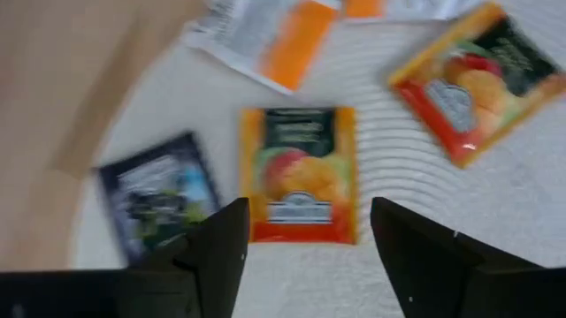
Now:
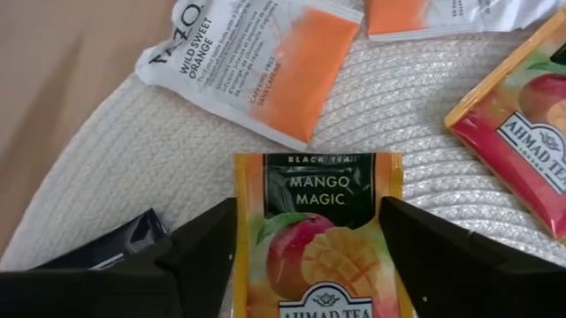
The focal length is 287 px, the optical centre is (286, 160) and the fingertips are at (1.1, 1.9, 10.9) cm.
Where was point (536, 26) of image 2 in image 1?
[464, 17]
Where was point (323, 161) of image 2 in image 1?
[302, 113]
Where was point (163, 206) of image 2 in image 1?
[198, 126]
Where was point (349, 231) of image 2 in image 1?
[317, 159]
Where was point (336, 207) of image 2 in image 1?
[308, 142]
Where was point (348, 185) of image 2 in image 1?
[317, 128]
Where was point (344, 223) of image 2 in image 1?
[313, 153]
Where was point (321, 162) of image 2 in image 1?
[301, 114]
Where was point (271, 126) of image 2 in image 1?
[271, 79]
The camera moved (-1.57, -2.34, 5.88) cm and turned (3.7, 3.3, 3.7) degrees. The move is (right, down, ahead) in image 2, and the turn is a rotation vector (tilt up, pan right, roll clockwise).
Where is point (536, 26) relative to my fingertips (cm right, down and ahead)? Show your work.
In image 1: (464, 17)
Lens distortion: small
Without the rotation = (464, 17) rotated by (-3.7, -3.3, -3.7) degrees = (429, 34)
Parallax in x = 429 - 536 = -107 px
Pixels from centre = 429 - 286 = 143 px
Depth = (focal length · move right - pixels from centre · move ahead) / parallax = (287 · (-1.57) - 143 · 5.88) / (-107) = (-450.59 - 840.84) / (-107) = -1291.43 / (-107) = 12.1 cm
Right of the camera = (x - centre x) · depth / focal length = (536 - 286) · 12.1 / 287 = 10.5 cm
Down from the camera = (y - centre y) · depth / focal length = (26 - 160) · 12.1 / 287 = -5.6 cm
From the fingertips = (right, down, depth) - fingertips = (10.5, -5.6, 12.1) - (1.1, 1.9, 10.9) = (9.4, -7.5, 1.2) cm
Would the fingertips close on that exact spot? no
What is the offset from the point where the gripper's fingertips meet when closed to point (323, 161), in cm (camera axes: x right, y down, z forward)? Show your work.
In image 1: (302, 113)
Lens distortion: small
Without the rotation = (302, 113) rotated by (-3.7, -3.3, -3.7) degrees = (283, 132)
Parallax in x = 283 - 323 = -40 px
Pixels from centre = 283 - 286 = -3 px
Depth = (focal length · move right - pixels from centre · move ahead) / parallax = (287 · (-1.57) - (-3) · 5.88) / (-40) = (-450.59 - (-17.64)) / (-40) = -432.95 / (-40) = 10.8 cm
Right of the camera = (x - centre x) · depth / focal length = (323 - 286) · 10.8 / 287 = 1.4 cm
Down from the camera = (y - centre y) · depth / focal length = (161 - 160) · 10.8 / 287 = 0.0 cm
From the fingertips = (right, down, depth) - fingertips = (1.4, 0.0, 10.8) - (1.1, 1.9, 10.9) = (0.3, -1.9, -0.1) cm
Would the fingertips close on that exact spot? maybe
